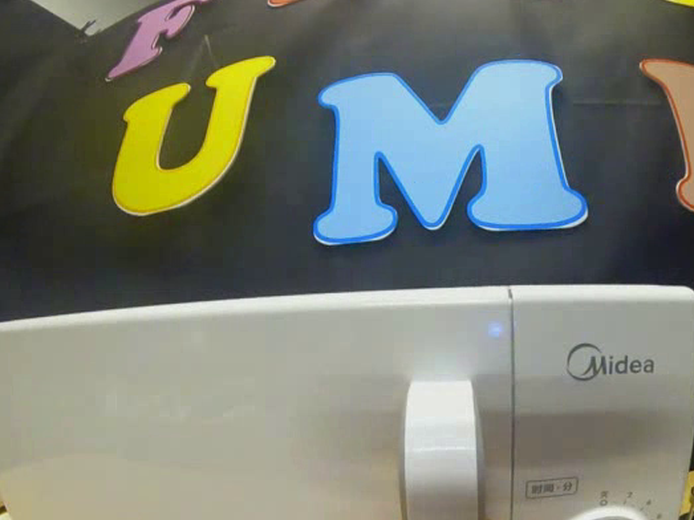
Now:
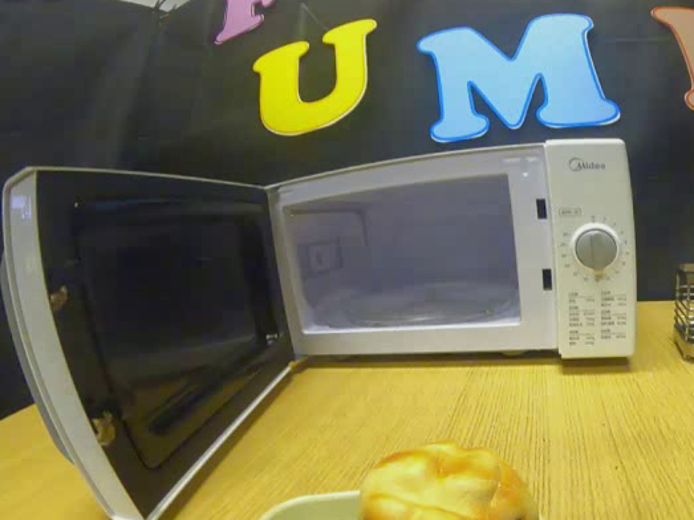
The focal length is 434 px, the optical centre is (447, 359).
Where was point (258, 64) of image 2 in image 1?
[130, 111]
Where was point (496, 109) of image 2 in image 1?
[411, 197]
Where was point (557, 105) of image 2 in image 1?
[499, 195]
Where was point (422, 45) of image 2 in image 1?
[326, 96]
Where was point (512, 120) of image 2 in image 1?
[432, 215]
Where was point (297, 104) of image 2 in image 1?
[154, 170]
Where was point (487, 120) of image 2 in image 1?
[396, 213]
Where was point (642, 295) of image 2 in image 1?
hidden
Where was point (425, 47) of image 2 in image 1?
[329, 98]
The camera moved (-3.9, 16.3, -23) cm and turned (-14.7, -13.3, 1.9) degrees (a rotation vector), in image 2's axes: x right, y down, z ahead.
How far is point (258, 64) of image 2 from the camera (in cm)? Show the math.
Same point in image 1: (130, 111)
Lens distortion: too large to triangulate
Estimated depth ≈ 70.2 cm
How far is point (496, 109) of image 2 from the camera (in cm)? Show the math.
Same point in image 1: (411, 197)
Lens distortion: too large to triangulate
Estimated depth ≈ 64.4 cm
